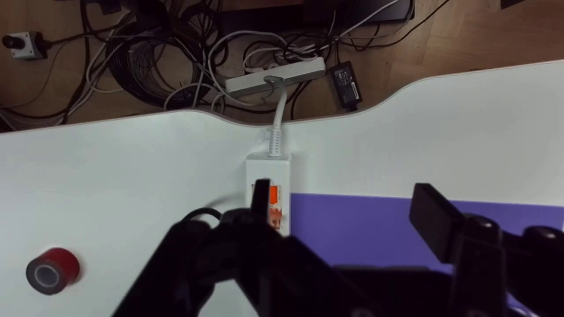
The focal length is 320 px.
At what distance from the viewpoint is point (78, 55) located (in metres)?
1.060

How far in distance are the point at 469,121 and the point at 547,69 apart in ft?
0.307

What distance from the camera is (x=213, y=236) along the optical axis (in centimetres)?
11.4

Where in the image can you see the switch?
(273, 194)

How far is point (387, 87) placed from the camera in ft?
3.427

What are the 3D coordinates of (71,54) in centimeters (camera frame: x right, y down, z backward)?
(-69.6, -34.7, -106.1)

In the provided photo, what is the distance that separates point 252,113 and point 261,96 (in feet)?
0.206

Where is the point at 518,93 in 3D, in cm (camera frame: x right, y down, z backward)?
(25.6, -7.3, -35.2)

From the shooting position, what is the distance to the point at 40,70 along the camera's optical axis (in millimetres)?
1077

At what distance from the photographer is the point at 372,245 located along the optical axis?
393 mm

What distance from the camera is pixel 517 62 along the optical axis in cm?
100.7

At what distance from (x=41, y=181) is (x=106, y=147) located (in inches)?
3.83

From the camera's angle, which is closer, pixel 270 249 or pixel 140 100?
pixel 270 249

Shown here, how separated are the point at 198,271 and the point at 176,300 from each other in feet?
0.063

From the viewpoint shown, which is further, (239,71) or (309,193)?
(239,71)

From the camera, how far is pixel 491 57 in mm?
1008

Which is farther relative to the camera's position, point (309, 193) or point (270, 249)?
point (309, 193)

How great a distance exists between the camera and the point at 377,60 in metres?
1.026
